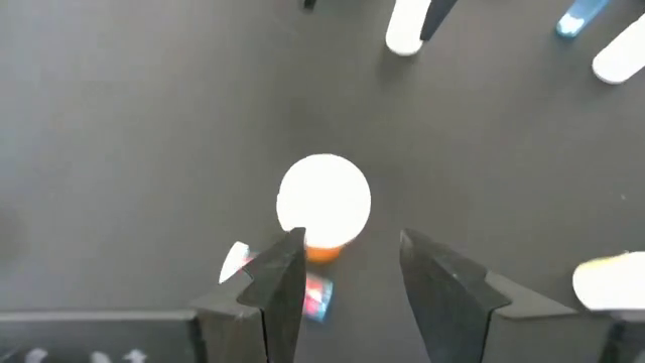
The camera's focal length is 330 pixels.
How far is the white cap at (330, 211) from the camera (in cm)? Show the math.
Real size: about 4.8 cm
Edges: (288, 169), (355, 236)
Apparent size = sqrt((355 - 288)^2 + (236 - 169)^2) = 95 px
Depth = focal length * real size / apparent size = 330 * 4.8 / 95 = 16.7 cm
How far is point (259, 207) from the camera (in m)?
0.22
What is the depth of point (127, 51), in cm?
26.7
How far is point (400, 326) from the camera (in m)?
0.20
